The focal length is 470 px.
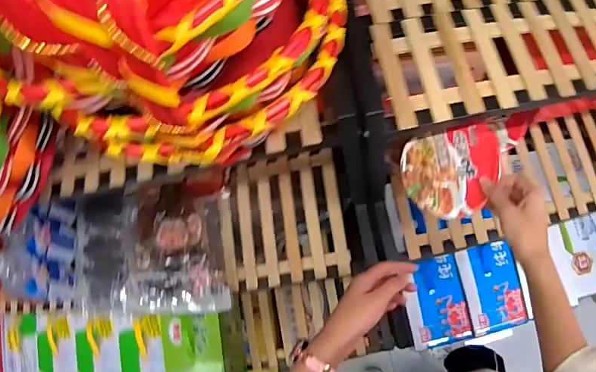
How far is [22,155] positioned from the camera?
0.44m

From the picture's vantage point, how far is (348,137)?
545 millimetres

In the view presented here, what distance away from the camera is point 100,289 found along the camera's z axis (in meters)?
0.83

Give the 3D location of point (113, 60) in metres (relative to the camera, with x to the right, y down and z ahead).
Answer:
(-0.111, -0.071, 0.253)

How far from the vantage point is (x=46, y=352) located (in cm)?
101.4

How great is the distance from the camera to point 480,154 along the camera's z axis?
1.810 ft

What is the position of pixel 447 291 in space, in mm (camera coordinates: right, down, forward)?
(283, 207, 851)

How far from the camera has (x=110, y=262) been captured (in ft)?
2.78

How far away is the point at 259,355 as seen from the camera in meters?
1.08

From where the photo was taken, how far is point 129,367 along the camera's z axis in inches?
38.25

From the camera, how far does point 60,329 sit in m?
1.03
